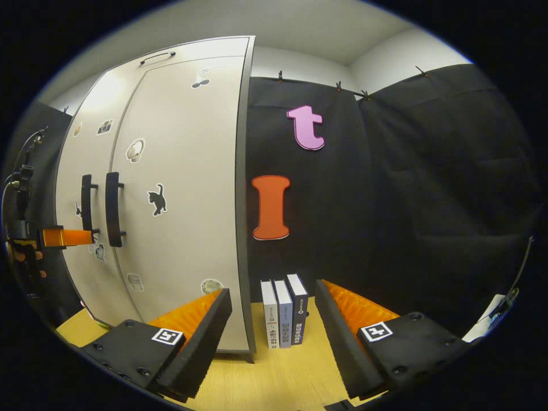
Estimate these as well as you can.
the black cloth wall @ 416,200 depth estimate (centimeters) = 64
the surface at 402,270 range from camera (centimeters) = 67
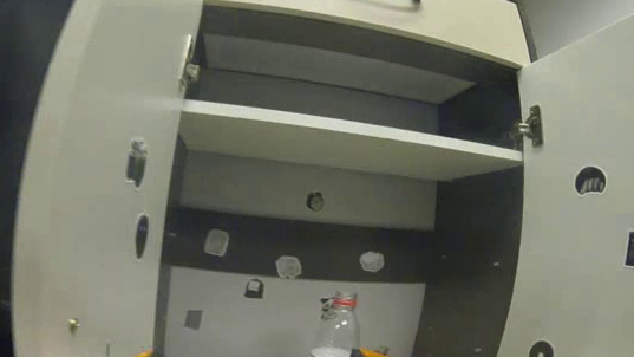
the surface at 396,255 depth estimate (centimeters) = 70
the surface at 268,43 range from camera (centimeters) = 52
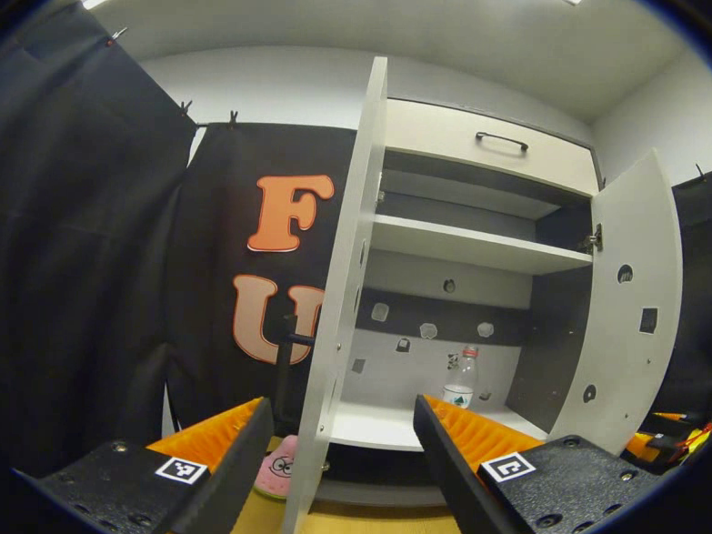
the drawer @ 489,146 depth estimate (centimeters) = 48
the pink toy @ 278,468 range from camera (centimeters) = 47
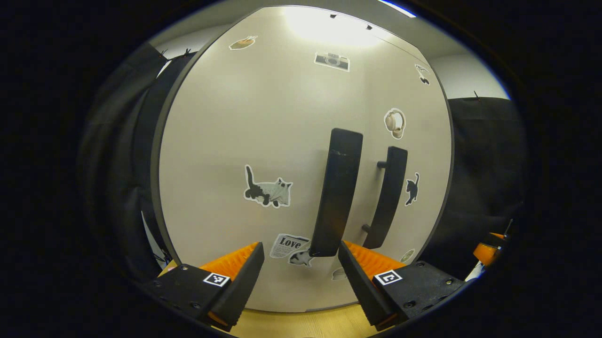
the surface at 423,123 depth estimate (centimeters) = 18
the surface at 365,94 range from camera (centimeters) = 15
